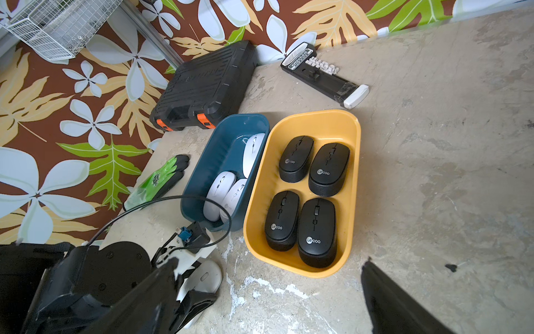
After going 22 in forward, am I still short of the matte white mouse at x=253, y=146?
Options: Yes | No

No

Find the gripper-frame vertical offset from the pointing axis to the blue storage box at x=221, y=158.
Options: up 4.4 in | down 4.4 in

down 4.4 in

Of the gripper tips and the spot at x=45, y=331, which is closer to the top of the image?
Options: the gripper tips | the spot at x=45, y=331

the gripper tips

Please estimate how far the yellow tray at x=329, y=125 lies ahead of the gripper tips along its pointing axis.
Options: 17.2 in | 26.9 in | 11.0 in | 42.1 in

11.0 in

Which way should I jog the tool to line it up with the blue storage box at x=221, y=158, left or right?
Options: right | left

left

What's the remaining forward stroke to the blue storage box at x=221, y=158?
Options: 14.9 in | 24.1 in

14.9 in

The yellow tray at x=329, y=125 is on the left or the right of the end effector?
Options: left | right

right

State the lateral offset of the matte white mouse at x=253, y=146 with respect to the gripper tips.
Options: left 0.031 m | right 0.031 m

left 0.031 m

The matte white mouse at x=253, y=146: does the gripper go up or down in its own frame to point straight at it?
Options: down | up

down

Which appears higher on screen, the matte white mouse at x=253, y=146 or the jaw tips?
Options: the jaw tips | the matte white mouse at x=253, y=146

the matte white mouse at x=253, y=146

